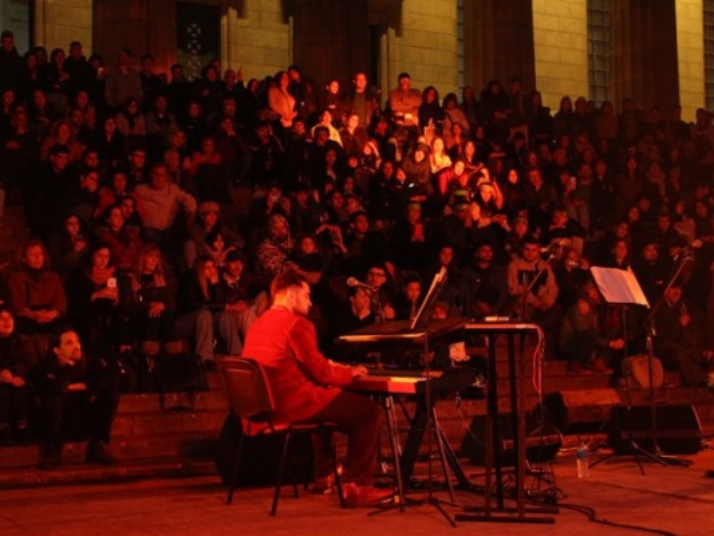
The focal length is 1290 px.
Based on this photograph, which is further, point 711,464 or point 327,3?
point 327,3

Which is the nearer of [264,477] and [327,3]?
[264,477]

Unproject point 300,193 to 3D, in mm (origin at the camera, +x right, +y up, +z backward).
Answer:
(-777, 1027, -17843)

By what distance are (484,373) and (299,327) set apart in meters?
5.25

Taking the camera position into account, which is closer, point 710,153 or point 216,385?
point 216,385

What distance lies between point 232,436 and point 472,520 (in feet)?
8.66

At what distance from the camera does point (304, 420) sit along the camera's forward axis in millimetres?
9227

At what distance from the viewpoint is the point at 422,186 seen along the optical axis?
20.3 m

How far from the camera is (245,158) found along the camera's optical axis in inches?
746

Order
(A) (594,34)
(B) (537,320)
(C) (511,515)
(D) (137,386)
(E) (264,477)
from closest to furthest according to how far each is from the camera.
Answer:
(C) (511,515) < (E) (264,477) < (D) (137,386) < (B) (537,320) < (A) (594,34)

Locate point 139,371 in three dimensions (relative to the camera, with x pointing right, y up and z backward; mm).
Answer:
(-2210, -1058, -13098)

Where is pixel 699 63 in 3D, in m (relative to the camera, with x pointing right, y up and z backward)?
(10.28, 6.13, -39.23)

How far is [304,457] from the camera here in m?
10.2

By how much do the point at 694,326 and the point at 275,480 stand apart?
28.5 feet

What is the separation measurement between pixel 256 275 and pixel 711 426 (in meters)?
5.60

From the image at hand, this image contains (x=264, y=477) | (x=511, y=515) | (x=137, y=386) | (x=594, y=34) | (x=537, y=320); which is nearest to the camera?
(x=511, y=515)

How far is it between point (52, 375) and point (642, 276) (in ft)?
31.8

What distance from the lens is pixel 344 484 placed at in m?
9.39

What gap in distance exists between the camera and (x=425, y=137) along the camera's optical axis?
2184 centimetres

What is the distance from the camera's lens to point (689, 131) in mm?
26524

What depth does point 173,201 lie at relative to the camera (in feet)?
55.2

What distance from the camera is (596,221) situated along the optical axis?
21.9m

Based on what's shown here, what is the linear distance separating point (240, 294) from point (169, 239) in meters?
2.56
